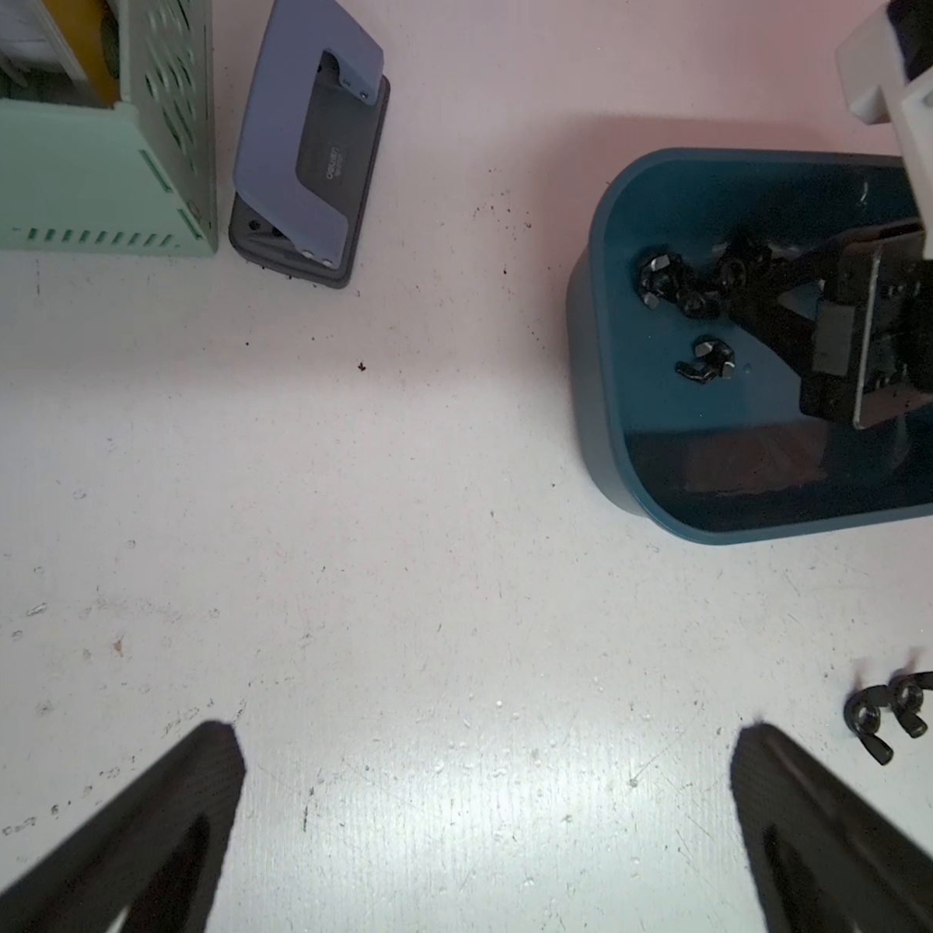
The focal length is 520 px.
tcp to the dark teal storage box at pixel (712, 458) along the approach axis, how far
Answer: 20.2 cm
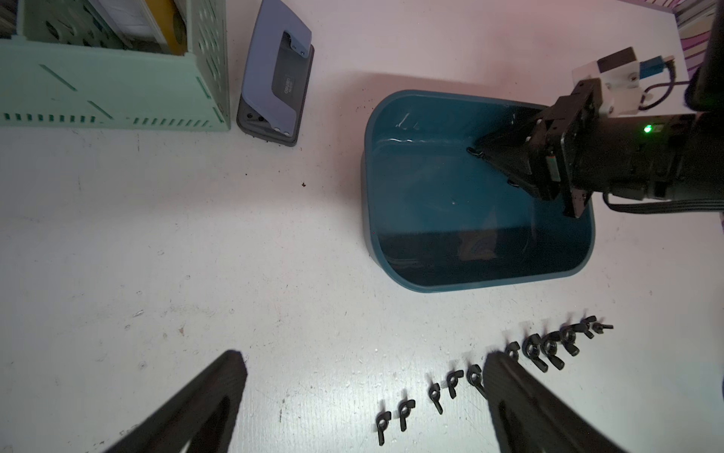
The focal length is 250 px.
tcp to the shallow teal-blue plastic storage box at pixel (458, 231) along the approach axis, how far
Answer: 19.2 cm
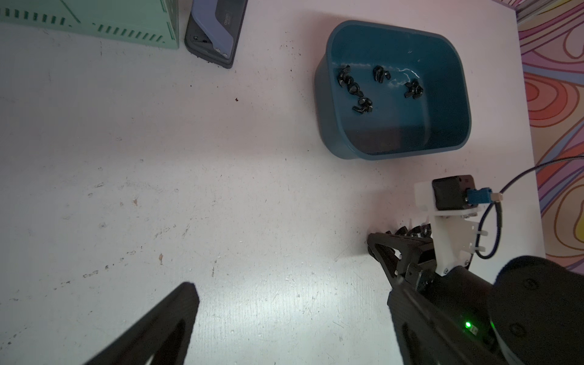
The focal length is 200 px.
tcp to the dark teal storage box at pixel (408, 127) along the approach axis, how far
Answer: 29.5 cm
